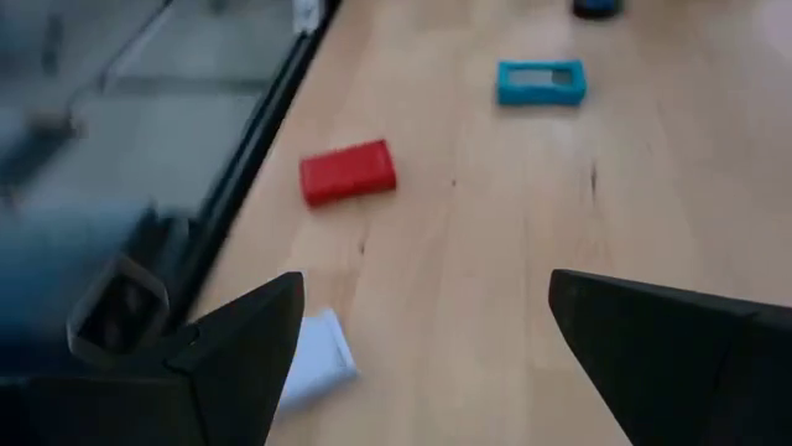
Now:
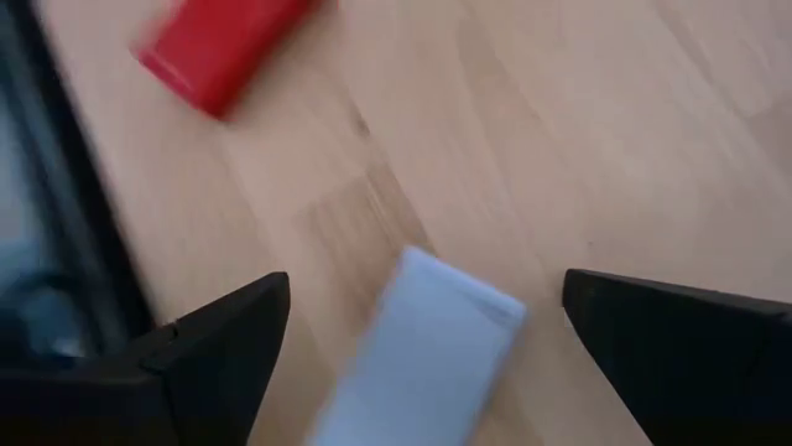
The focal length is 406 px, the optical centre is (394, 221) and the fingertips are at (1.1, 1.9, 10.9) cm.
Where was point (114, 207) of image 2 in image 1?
[234, 222]
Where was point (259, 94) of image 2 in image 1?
[333, 209]
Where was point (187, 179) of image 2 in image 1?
[276, 223]
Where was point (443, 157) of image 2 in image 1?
[384, 286]
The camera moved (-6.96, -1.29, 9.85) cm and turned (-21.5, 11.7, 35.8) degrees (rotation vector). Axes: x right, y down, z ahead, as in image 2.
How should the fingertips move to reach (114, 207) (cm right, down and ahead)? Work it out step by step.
In image 1: (234, 222)
Lens distortion: small
Without the rotation = (234, 222) rotated by (21.5, -11.7, -35.8) degrees = (115, 203)
Parallax in y = 203 - 207 = -4 px, too small to triangulate
Depth ≈ 14.8 cm
Right of the camera = (x - centre x) × depth / focal length = (114 - 394) × 14.8 / 406 = -10.2 cm
Down from the camera = (y - centre y) × depth / focal length = (207 - 221) × 14.8 / 406 = -0.5 cm
From the fingertips = (right, down, depth) - fingertips = (-10.2, -0.5, 14.8) - (1.1, 1.9, 10.9) = (-11.3, -2.4, 3.9) cm
If I closed now, would that point be between the fingertips? no
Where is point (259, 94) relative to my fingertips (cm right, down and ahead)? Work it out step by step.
In image 1: (333, 209)
Lens distortion: small
Without the rotation = (333, 209) rotated by (21.5, -11.7, -35.8) degrees = (197, 125)
Parallax in x = 197 - 259 = -62 px
Pixels from centre = 197 - 394 = -197 px
Depth = (focal length × move right - pixels from centre × move ahead) / parallax = (406 × (-6.96) - (-197) × 9.85) / (-62) = (-2825.76 - (-1940.45)) / (-62) = -885.31 / (-62) = 14.3 cm
Right of the camera = (x - centre x) × depth / focal length = (259 - 394) × 14.3 / 406 = -4.8 cm
Down from the camera = (y - centre y) × depth / focal length = (94 - 221) × 14.3 / 406 = -4.5 cm
From the fingertips = (right, down, depth) - fingertips = (-4.8, -4.5, 14.3) - (1.1, 1.9, 10.9) = (-5.9, -6.4, 3.4) cm
If I closed now, would that point be between the fingertips? no
